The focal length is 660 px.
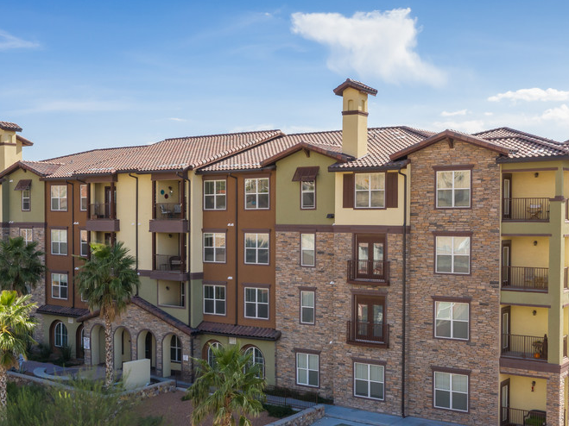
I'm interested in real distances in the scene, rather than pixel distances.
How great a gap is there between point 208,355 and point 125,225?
10.4m

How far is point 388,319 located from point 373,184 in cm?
674

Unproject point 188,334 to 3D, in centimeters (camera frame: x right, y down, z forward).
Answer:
(-572, 727, 3930)

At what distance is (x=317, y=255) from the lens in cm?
3530

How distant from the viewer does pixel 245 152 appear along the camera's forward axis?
40925mm

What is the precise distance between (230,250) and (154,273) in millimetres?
5197

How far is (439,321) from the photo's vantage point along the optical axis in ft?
100

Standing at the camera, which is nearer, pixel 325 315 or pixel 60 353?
pixel 325 315

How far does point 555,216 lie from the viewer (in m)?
27.6

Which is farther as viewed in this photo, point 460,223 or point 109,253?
point 109,253

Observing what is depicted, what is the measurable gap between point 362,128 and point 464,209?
7446 mm

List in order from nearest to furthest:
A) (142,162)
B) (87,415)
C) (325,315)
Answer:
1. (87,415)
2. (325,315)
3. (142,162)

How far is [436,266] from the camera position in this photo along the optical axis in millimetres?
30668

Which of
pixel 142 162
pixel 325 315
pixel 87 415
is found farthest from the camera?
pixel 142 162

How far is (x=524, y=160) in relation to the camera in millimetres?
27756

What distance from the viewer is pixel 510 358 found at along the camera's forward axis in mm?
28505

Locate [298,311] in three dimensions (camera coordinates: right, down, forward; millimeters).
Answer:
(765, 5429, 35840)

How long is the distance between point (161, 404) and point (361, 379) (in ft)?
36.7

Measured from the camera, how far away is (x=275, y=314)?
36.9 meters

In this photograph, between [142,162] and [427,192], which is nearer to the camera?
[427,192]

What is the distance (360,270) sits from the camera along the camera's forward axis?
108ft

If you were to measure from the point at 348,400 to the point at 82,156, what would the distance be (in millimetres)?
31527

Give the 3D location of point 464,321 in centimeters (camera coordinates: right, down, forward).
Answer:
(833, 500, 2980)
